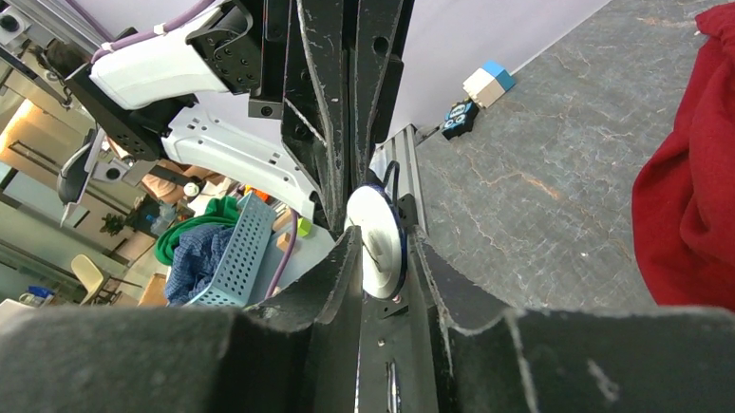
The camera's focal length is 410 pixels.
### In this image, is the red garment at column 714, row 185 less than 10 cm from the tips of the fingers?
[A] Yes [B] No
B

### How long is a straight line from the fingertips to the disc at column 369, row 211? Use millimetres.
12 mm

